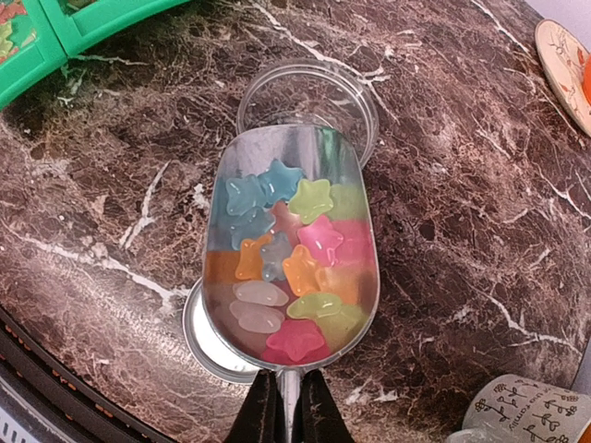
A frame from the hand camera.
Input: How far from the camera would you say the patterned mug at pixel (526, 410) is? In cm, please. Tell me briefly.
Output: In camera coordinates, the patterned mug at pixel (526, 410) has a depth of 15.6 centimeters.
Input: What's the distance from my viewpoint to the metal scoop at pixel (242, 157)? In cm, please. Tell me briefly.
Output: In this image, the depth of the metal scoop at pixel (242, 157) is roughly 12.2 centimeters.
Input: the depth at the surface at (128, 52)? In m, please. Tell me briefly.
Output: The surface at (128, 52) sits 0.230 meters from the camera.
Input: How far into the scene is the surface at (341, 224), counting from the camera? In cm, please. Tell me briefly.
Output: Relative to the camera, the surface at (341, 224) sits at a depth of 10.4 centimeters.
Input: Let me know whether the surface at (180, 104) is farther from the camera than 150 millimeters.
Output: yes
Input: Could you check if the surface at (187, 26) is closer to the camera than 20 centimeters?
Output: no
